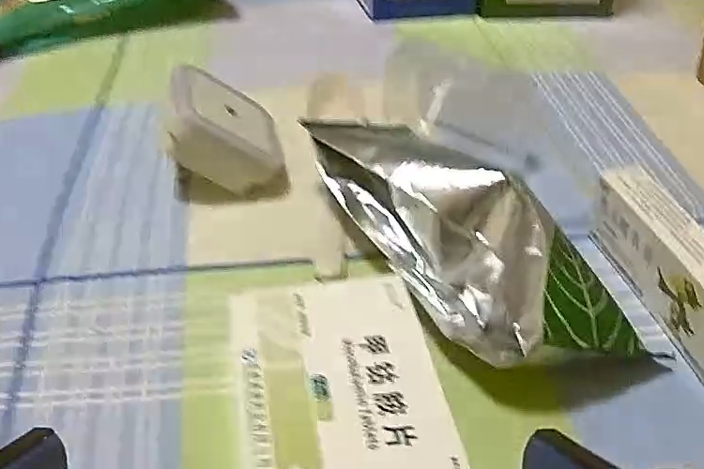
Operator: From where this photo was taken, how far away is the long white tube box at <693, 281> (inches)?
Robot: 10.0 inches or so.
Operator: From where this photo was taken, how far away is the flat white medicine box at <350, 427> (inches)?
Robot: 8.8 inches or so.
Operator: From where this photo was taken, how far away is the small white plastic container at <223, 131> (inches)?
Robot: 13.4 inches or so.
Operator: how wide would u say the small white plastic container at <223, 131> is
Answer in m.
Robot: 0.066 metres
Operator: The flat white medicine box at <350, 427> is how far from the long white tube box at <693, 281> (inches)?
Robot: Approximately 6.1 inches.
